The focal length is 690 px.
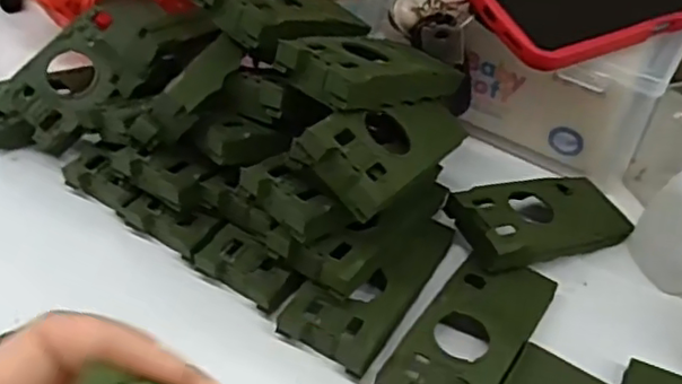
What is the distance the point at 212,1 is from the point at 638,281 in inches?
10.44

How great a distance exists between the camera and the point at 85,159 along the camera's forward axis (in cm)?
37.7

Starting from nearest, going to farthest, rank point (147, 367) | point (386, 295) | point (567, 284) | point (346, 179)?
point (147, 367) → point (346, 179) → point (386, 295) → point (567, 284)

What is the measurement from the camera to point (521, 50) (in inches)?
13.76

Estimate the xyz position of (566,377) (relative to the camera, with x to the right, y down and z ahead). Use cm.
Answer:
(10.6, 8.8, 32.7)

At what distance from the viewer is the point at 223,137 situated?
0.330m

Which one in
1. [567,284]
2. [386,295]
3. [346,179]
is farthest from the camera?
[567,284]

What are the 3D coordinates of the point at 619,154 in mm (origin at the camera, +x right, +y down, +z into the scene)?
(168, -23, 419)

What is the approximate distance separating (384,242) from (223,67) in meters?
0.115

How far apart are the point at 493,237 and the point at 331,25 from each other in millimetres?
142

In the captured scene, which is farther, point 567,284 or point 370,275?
point 567,284

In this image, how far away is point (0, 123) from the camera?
395 mm

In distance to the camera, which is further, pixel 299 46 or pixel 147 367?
pixel 299 46

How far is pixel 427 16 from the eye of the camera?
0.392m

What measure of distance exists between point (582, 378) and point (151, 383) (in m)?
0.224

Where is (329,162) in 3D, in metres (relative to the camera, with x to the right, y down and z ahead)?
(-0.005, -0.013, 0.299)

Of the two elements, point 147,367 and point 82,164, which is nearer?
point 147,367

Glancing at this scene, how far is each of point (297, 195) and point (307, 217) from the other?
0.013 m

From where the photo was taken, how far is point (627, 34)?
1.214 feet

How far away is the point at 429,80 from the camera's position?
1.167 ft

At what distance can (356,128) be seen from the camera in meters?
0.309

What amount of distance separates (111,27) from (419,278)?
8.98 inches

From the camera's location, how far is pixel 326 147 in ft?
0.971
